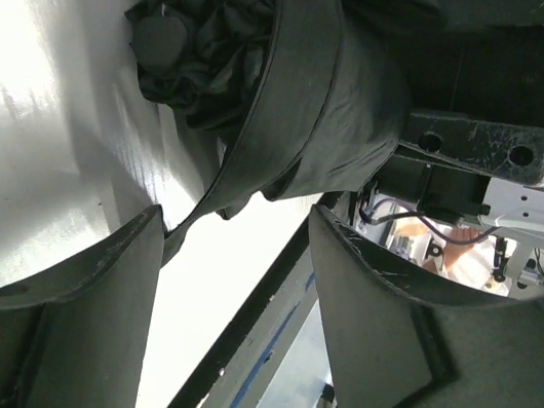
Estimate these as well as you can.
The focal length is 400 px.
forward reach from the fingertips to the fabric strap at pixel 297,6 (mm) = 23
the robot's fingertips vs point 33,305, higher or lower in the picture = higher
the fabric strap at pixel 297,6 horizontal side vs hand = right
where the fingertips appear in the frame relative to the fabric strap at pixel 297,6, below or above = below
